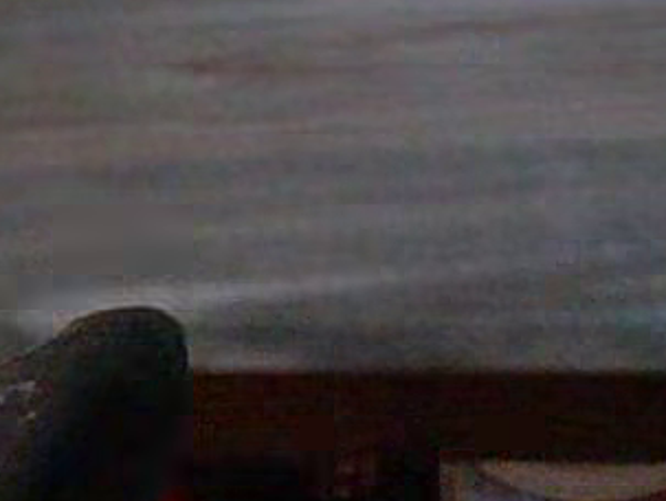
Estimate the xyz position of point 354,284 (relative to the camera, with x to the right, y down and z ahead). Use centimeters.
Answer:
(0.5, 0.7, 17.5)

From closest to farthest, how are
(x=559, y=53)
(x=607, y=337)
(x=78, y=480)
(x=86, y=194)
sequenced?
(x=78, y=480), (x=607, y=337), (x=86, y=194), (x=559, y=53)

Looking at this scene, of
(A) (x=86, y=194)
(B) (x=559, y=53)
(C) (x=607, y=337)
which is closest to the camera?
(C) (x=607, y=337)

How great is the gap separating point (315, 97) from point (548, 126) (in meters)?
0.059

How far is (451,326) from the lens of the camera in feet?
0.545

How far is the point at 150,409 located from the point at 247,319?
78 mm

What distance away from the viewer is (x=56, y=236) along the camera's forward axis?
0.190m

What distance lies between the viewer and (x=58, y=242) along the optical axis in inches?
7.39

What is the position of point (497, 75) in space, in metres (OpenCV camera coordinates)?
(0.045, -0.047, 0.242)

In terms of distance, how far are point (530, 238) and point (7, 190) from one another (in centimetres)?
11.4

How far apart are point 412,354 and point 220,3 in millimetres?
161

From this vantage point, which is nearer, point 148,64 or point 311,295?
point 311,295

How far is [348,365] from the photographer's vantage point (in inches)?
6.48

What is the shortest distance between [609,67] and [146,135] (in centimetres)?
12.4

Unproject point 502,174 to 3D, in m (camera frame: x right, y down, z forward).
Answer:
(0.039, -0.017, 0.202)

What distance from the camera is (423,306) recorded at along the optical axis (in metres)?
0.169

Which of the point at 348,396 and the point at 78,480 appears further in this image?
the point at 348,396

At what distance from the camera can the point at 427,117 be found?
0.734 feet

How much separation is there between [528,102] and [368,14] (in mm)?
69

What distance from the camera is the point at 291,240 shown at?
0.608 feet

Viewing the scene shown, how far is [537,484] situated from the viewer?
25.09 inches

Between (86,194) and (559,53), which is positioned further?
(559,53)

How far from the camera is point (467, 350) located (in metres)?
0.162
